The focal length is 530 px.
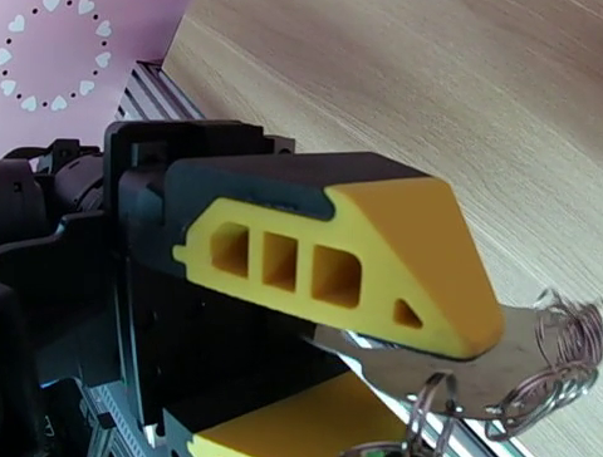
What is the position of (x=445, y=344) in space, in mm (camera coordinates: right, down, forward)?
(23, 19, 83)

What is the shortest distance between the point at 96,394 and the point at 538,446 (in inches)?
28.08

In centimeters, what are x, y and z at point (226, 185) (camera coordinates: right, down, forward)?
(-1.4, -0.8, 9.9)

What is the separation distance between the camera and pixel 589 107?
299 millimetres

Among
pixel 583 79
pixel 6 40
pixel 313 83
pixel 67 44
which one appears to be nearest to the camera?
pixel 583 79

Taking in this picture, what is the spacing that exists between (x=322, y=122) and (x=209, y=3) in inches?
9.59

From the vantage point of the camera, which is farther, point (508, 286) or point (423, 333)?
point (508, 286)

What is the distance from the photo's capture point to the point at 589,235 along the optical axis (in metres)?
0.303

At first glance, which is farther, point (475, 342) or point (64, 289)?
point (64, 289)

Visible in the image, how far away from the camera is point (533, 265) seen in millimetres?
331

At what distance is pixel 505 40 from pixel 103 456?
2.808 feet

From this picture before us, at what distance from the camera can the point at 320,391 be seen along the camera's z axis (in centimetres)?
14.2

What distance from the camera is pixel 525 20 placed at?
0.325m

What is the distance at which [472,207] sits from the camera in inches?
14.23

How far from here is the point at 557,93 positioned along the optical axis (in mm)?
314

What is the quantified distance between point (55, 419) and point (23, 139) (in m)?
2.312

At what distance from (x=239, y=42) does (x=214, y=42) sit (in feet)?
0.152

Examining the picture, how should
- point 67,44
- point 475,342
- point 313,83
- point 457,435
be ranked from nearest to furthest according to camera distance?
point 475,342 → point 457,435 → point 313,83 → point 67,44

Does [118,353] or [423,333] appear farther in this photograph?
[118,353]

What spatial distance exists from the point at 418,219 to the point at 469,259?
1.2 cm

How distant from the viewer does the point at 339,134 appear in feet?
1.451

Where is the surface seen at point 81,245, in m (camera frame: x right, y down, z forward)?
(-0.059, 0.004, 0.132)

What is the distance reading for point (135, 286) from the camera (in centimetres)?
12.6
